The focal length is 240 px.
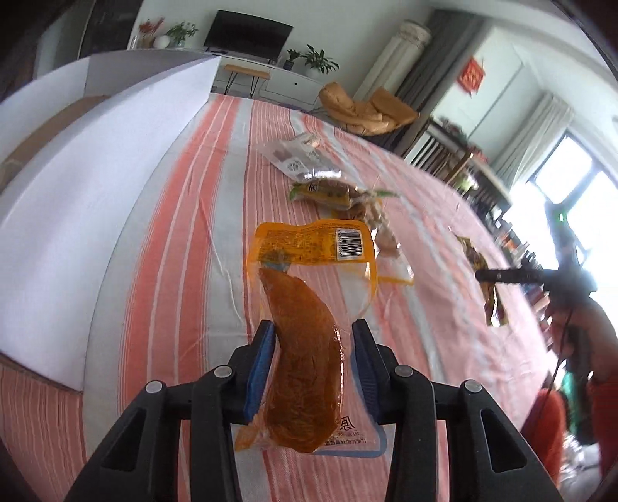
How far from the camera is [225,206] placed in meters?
0.20

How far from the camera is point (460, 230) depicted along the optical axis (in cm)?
48.1

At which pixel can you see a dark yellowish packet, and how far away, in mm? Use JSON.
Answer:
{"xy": [487, 286], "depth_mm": 244}

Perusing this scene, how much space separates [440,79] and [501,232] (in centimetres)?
187.7

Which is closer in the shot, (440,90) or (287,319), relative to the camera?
(287,319)

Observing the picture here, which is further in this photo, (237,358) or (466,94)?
(466,94)

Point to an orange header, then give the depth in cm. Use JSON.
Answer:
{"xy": [303, 243], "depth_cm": 15.5}

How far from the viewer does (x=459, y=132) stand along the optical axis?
186.9cm

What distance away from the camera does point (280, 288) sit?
0.404 feet

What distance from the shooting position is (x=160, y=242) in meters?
0.15

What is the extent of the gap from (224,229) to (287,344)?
0.392 feet

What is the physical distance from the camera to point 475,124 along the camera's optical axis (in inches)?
75.38

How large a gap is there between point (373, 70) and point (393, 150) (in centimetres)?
101.6

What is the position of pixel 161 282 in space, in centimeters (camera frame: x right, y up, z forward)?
(-9.9, -1.1, 13.3)

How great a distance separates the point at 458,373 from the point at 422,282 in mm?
118

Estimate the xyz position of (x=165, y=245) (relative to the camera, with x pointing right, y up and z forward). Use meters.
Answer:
(-0.108, 0.015, 0.150)

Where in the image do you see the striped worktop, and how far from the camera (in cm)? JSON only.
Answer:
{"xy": [185, 232], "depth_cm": 16.5}

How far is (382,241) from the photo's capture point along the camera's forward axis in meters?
0.24

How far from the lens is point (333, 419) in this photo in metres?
0.08

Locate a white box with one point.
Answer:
(89,185)
